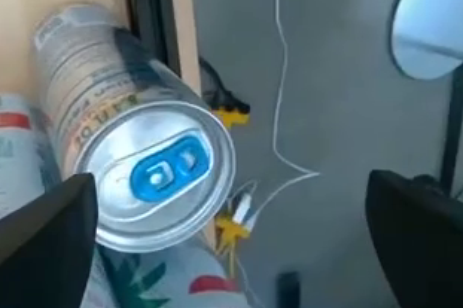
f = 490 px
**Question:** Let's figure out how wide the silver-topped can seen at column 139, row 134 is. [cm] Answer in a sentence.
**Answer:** To grasp the silver-topped can seen at column 139, row 134, the gripper must open about 4.7 centimetres.

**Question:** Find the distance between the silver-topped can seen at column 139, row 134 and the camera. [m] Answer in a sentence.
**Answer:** Seen from the camera, the silver-topped can seen at column 139, row 134 lies at a depth of 0.143 metres.

